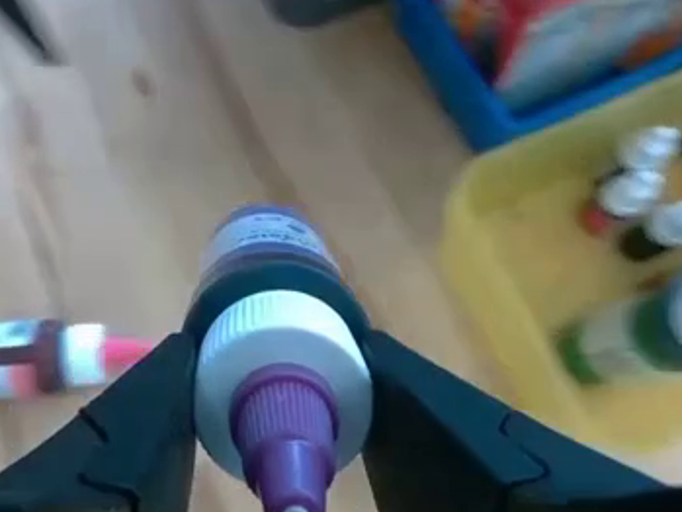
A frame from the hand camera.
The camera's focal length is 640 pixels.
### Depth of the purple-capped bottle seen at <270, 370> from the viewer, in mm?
Somewhere near 87 mm.

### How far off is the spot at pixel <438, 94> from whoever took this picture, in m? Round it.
Around 0.36 m.

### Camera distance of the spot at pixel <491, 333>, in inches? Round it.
Estimated at 12 in.

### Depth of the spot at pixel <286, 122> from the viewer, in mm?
It's about 344 mm away.

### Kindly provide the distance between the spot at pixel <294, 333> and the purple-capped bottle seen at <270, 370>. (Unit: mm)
Roughly 6 mm in a straight line.

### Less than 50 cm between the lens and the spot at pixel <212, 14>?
yes

